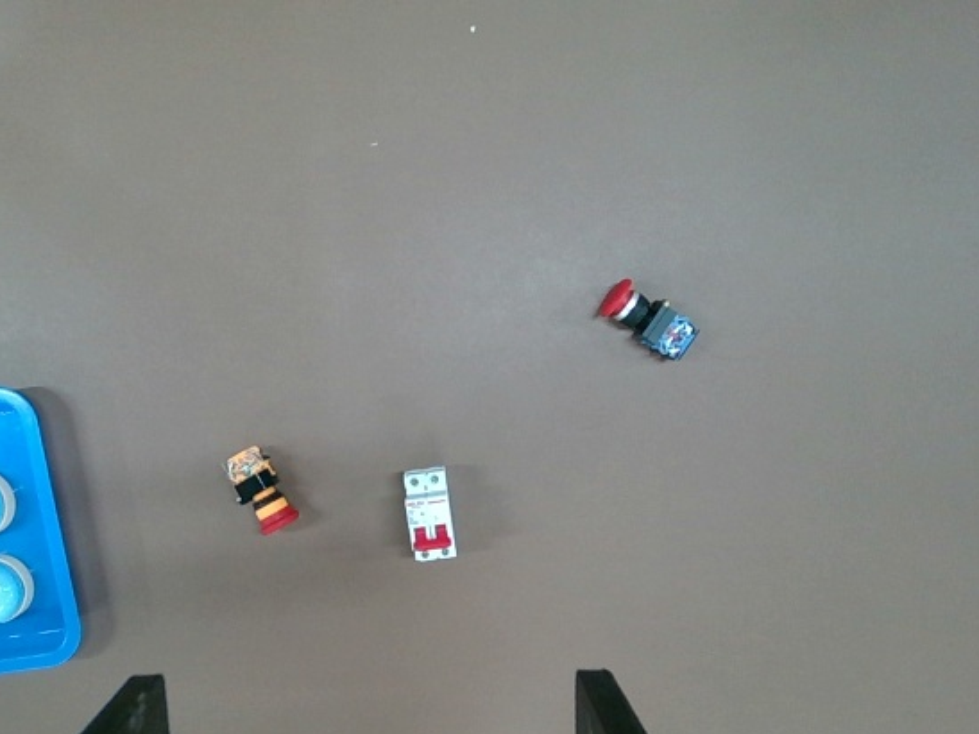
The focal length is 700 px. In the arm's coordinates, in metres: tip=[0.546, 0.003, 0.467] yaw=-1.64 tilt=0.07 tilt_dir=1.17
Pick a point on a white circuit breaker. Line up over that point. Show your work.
White circuit breaker: pixel (426, 487)
Spot straight below the gripper: (435, 449)
Offset right in the image ≈ -0.007 m
Offset up in the image ≈ -0.029 m
Image right, in the arm's axes = (cos(yaw), sin(yaw)) = (cos(-1.64), sin(-1.64)) = (-0.069, -0.998)
Image up, in the arm's axes = (-sin(yaw), cos(yaw)) = (0.998, -0.069)
Move = offset right × image right + offset up × image up = -0.007 × (-0.069, -0.998) + (-0.029) × (0.998, -0.069) = (-0.028, 0.009) m
Goal = tip + move = (0.546, 0.003) + (-0.028, 0.009) = (0.518, 0.012) m
Length of the move = √((-0.028)² + 0.009²) = 0.029 m
Lined up before the move (within 0.02 m)? 0.029 ≥ 0.02, so no
